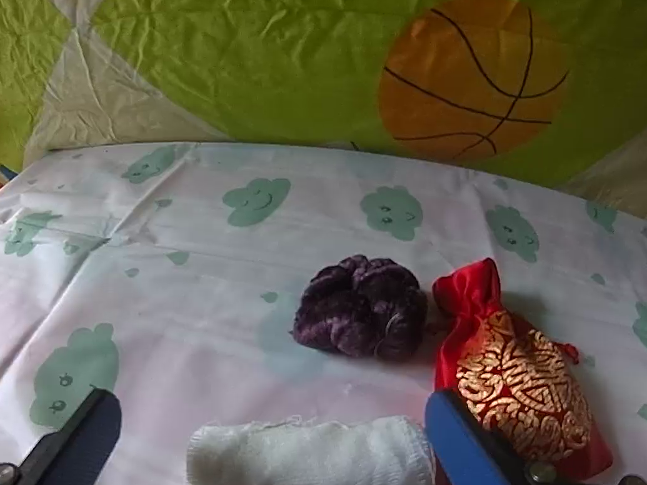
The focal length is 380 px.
Pushing it toward the image centre, which direction does the red satin drawstring pouch go: left or right? Answer: Left
Someone sees this photo reflected in a mirror. Which half, left or right, should they look at to find the red satin drawstring pouch? Answer: Left
